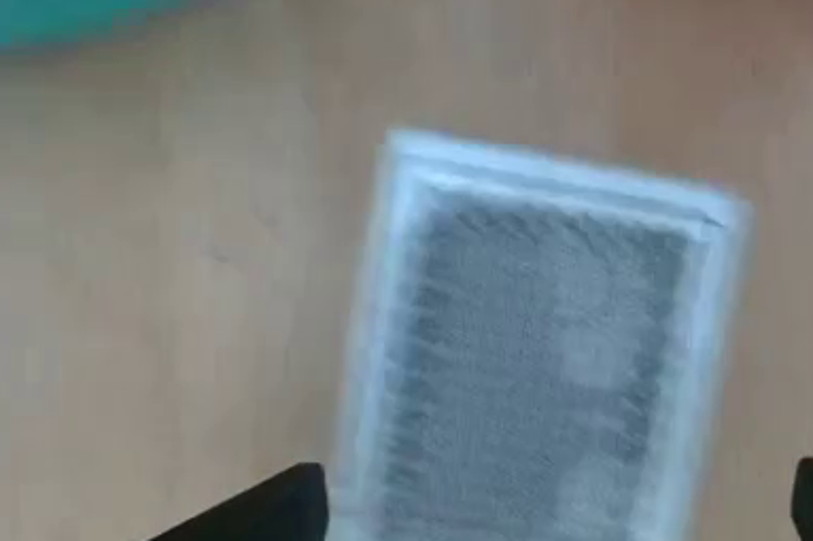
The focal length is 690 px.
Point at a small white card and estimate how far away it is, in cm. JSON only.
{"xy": [535, 391], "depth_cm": 14.9}
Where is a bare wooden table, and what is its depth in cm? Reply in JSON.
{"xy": [62, 293], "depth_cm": 14.1}
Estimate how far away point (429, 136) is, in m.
0.14
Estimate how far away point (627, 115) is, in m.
0.14
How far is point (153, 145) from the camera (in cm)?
13.9
